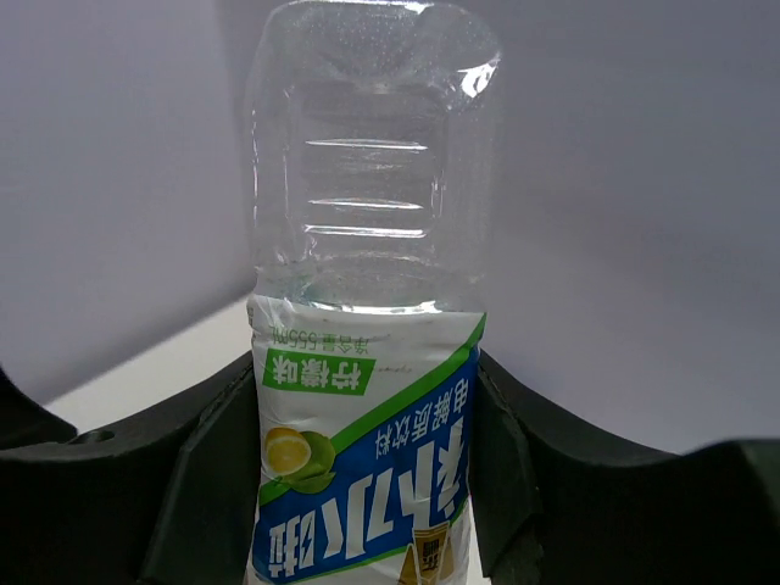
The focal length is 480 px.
how far is the hand from the bottle at the finger tips
I need it in cm. Format: JSON
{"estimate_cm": 5.2}
